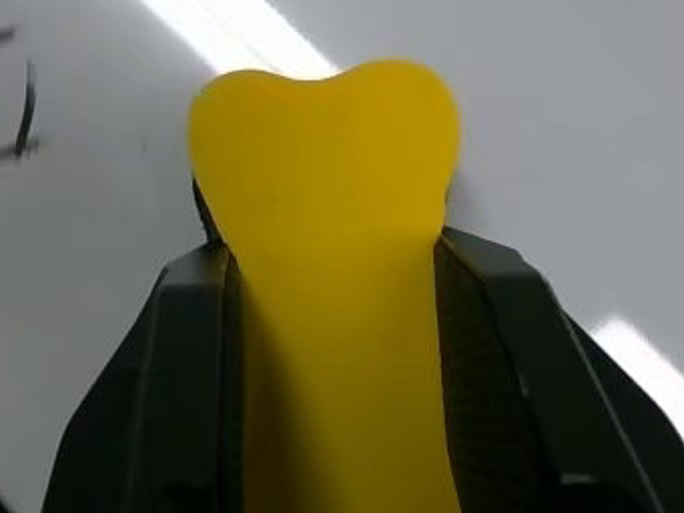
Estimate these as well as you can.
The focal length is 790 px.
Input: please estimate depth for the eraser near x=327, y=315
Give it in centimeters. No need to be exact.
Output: 9
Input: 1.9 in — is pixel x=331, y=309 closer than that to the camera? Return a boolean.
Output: False
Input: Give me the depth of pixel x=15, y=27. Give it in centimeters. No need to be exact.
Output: 13
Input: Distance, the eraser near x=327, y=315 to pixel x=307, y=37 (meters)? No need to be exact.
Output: 0.06
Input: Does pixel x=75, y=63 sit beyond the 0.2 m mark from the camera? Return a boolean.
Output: False
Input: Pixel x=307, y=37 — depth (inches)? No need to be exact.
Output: 5
